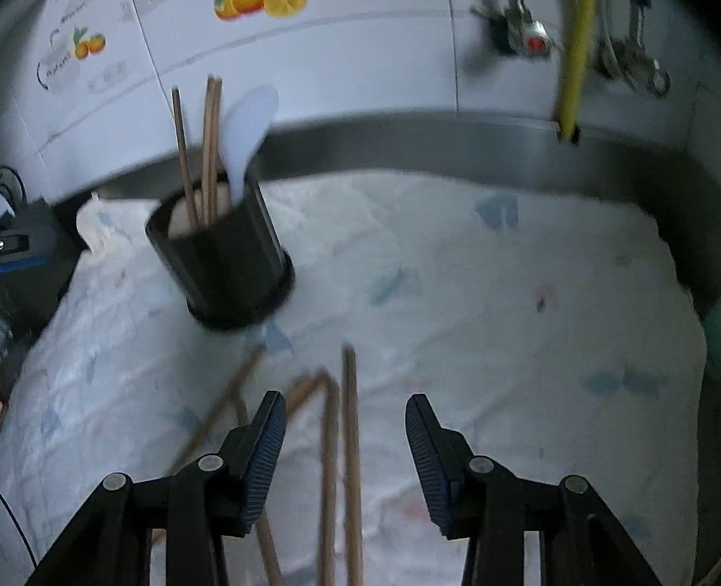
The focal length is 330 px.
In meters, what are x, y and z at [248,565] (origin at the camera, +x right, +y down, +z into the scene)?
(-0.069, 0.172, 0.148)

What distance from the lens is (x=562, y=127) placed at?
10.64 inches

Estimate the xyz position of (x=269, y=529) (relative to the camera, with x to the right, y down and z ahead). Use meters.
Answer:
(-0.056, 0.150, 0.165)

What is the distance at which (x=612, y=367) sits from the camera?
20.4 cm

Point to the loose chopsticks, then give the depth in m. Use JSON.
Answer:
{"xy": [350, 457], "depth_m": 0.197}

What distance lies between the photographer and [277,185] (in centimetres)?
36.3

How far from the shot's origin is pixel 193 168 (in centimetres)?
35.0

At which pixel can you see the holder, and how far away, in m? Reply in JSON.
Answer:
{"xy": [229, 257], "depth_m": 0.236}

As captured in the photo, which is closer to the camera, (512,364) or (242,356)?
(512,364)

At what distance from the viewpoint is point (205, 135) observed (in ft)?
0.865

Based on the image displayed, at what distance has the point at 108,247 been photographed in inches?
16.49

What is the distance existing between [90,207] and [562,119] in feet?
2.097

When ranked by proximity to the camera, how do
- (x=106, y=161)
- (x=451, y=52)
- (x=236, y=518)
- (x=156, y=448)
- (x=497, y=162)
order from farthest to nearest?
(x=106, y=161) > (x=497, y=162) > (x=451, y=52) > (x=156, y=448) > (x=236, y=518)

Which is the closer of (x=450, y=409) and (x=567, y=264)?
(x=450, y=409)

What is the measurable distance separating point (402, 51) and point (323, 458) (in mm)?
360

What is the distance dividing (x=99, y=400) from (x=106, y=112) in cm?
37.7

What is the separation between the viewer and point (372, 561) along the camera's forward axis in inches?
5.82

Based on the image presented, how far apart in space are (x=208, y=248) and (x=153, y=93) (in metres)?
0.271

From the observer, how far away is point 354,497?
0.585 ft
